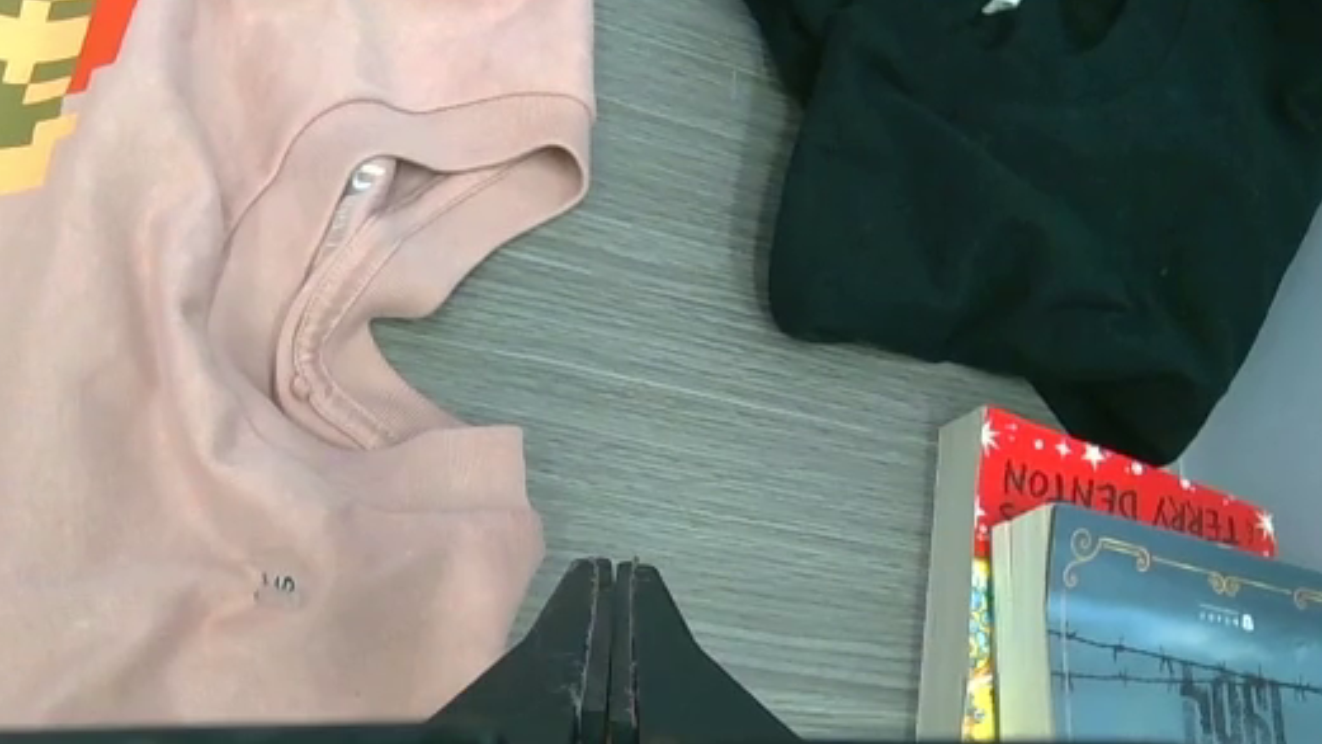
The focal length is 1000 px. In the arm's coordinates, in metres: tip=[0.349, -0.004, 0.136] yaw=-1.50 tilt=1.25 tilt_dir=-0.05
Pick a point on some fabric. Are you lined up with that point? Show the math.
Fabric: at (1066, 189)
Spot straight below the gripper: (470, 692)
Offset right in the image ~ 0.175 m
Offset up in the image ~ 0.162 m
Image right, in the arm's axes = (cos(yaw), sin(yaw)) = (cos(-1.50), sin(-1.50)) = (0.071, -0.997)
Image up, in the arm's axes = (-sin(yaw), cos(yaw)) = (0.997, 0.071)
Move = offset right * image right + offset up * image up = 0.175 * (0.071, -0.997) + 0.162 * (0.997, 0.071) = (0.174, -0.163) m
New position = tip + move = (0.349, -0.004) + (0.174, -0.163) = (0.523, -0.167) m
Length of the move = sqrt(0.174**2 + (-0.163)**2) = 0.238 m
Lined up (within 0.02 m)? 0.238 >= 0.02, so no
